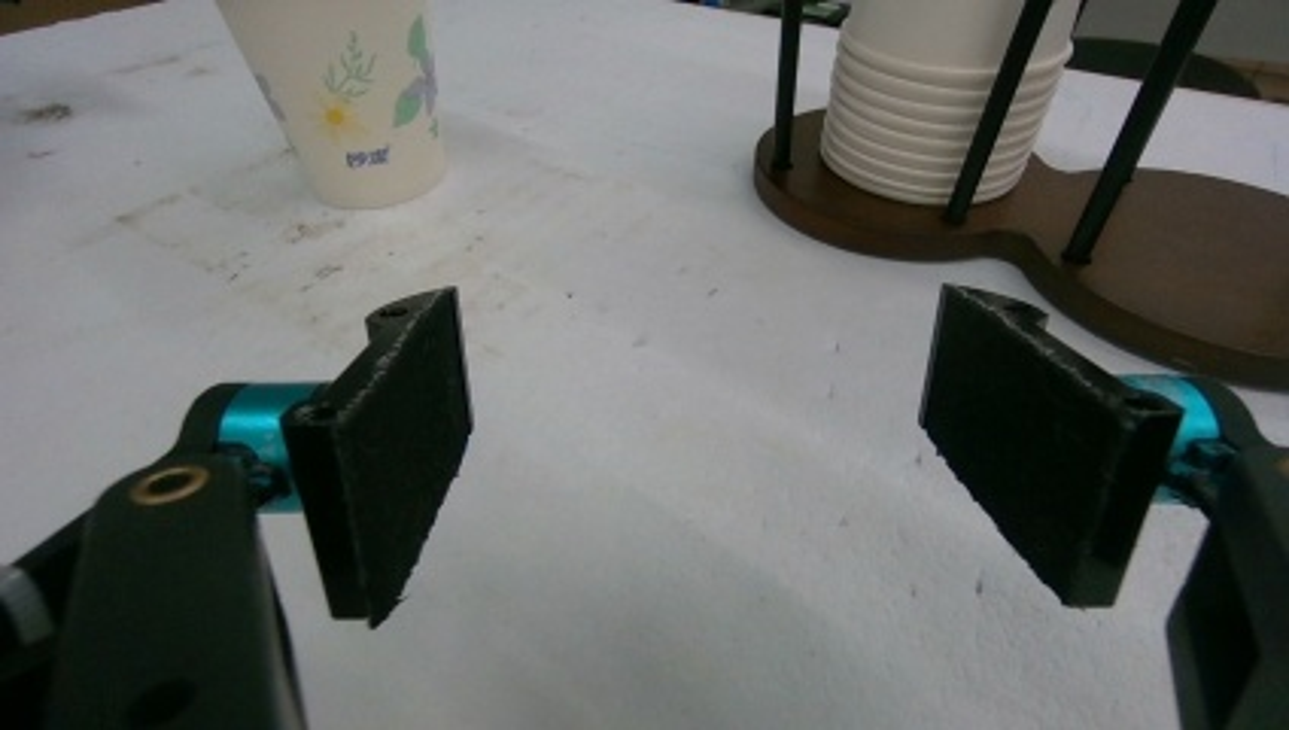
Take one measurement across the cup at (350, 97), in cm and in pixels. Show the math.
Real span ~ 5.6 cm
Edges: (270, 106), (437, 89)
Apparent span = sqrt((437 - 270)**2 + (106 - 89)**2) = 168 px
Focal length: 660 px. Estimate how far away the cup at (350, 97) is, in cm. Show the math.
Depth = focal length * real span / apparent span = 660 * 5.6 / 168 = 22.0 cm
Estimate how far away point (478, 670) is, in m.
0.12
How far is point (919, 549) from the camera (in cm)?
14.0
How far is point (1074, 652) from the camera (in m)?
0.12
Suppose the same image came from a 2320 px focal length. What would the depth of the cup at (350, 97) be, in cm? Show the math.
Depth = focal length * real span / apparent span = 2320 * 5.6 / 168 = 77.3 cm
